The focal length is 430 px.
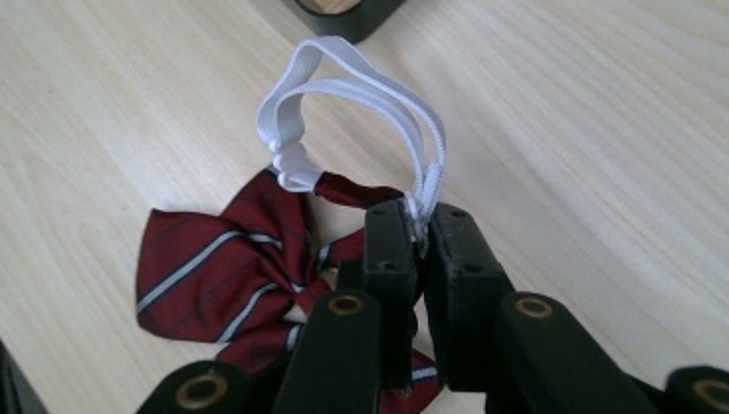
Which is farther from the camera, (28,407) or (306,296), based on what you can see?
(28,407)

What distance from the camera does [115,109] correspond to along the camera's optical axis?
0.233 m

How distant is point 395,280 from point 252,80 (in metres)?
0.176

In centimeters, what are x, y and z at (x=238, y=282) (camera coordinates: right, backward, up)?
(-5.8, -19.9, -3.5)

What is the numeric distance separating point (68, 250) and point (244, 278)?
4.16 inches

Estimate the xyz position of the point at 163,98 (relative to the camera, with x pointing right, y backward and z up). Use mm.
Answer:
(-107, -229, 58)

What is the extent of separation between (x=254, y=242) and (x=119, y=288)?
0.261 feet

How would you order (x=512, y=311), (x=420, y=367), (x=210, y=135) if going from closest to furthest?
(x=512, y=311) → (x=420, y=367) → (x=210, y=135)

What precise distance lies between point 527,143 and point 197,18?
183 millimetres

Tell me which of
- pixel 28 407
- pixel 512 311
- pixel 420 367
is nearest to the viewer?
pixel 512 311

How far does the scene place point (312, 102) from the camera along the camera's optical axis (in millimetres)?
216

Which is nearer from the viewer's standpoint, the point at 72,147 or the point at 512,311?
the point at 512,311

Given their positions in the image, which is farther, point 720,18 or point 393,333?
point 720,18

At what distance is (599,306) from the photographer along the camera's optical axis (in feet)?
0.612

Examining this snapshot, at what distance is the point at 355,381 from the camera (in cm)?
5.6

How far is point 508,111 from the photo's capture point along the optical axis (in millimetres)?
201

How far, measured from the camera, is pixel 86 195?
0.755 feet

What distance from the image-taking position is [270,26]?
224mm

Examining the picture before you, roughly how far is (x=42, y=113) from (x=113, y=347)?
0.442 feet

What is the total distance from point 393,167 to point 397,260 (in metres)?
0.128

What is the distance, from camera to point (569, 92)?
197 millimetres

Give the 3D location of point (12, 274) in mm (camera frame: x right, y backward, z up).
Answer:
(-188, -232, -36)

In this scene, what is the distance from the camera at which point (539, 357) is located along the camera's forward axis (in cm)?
5.8
